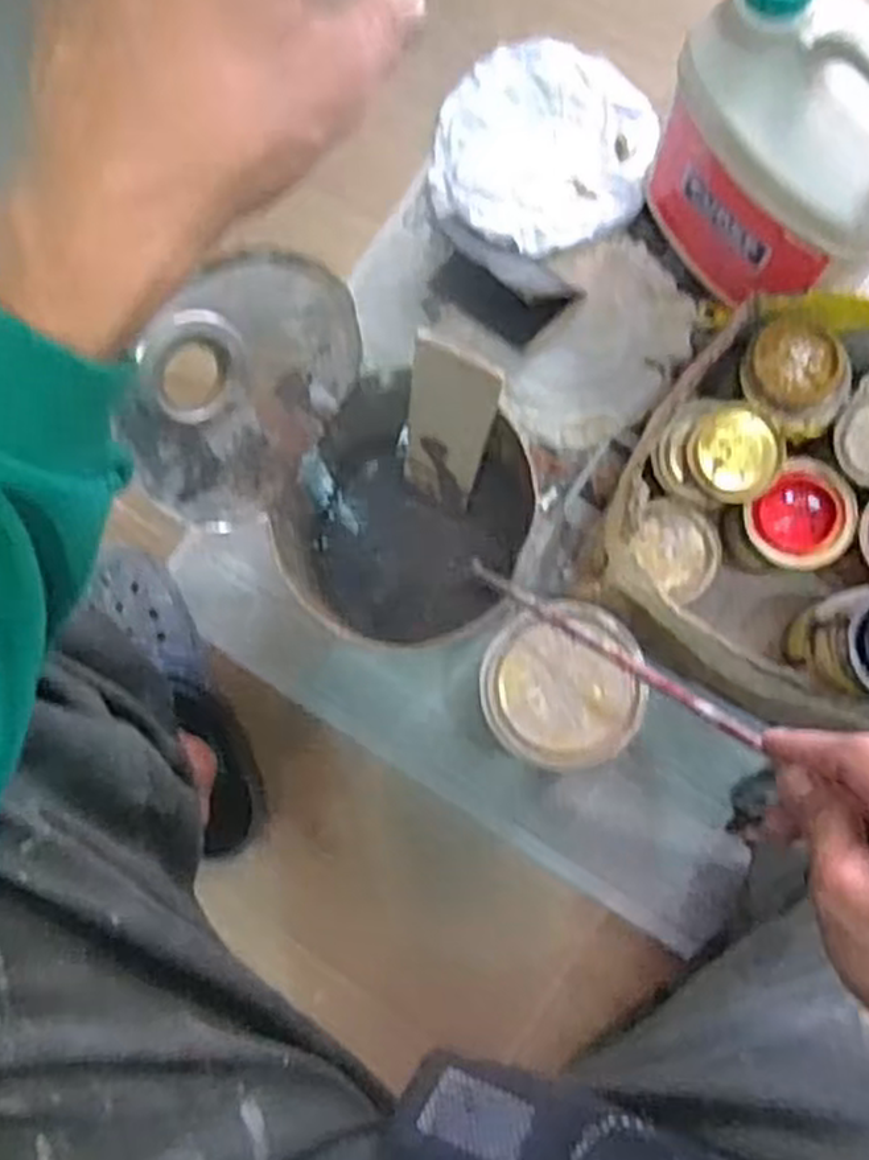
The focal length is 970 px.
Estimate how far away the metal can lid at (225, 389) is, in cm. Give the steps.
Edges: (321, 263), (149, 499)
Real size: about 16.0 cm
Size in the image = sqrt((321 - 149)^2 + (499 - 263)^2) = 292 px
Distance from the camera = focal length * real size / size in the image = 970 * 16.0 / 292 = 53.2 cm
